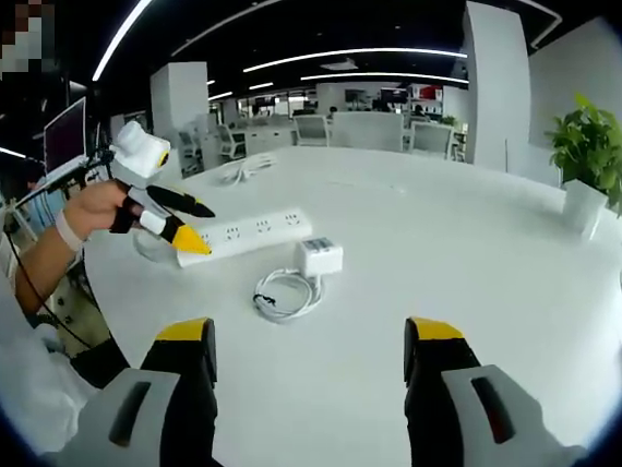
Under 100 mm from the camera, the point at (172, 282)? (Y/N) N
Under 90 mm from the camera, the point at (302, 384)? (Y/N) N
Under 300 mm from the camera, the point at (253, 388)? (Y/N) Y
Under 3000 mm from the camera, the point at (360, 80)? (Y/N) N
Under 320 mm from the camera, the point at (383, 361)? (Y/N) Y
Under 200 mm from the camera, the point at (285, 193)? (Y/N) N
